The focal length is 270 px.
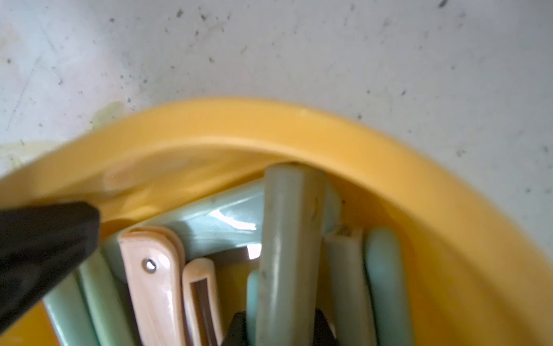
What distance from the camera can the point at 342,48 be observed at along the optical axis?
9.0 cm

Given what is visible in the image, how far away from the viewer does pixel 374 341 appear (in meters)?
0.08

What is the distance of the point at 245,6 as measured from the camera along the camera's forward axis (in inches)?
3.78

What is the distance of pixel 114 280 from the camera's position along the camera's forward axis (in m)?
0.10

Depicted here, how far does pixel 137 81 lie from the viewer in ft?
0.36

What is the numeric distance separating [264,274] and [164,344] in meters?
0.05

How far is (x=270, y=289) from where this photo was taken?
6.8 centimetres

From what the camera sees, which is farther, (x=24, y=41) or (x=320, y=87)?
(x=24, y=41)

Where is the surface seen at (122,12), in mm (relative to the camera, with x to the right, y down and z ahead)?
(-62, -60, 108)

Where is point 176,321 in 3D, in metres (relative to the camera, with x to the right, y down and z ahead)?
(-0.034, 0.047, 0.090)

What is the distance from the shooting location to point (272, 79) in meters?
0.10

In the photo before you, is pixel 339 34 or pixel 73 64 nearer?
pixel 339 34

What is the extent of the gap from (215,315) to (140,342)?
33 millimetres

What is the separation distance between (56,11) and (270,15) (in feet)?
0.32

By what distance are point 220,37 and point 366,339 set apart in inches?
4.16

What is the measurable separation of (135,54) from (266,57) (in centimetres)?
5.5

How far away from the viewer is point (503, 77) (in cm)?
8.1

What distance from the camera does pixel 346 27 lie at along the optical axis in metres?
0.09

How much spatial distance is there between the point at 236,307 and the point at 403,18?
10.9cm

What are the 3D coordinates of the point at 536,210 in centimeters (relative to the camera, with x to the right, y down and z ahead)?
(8.0, 1.1, 8.3)
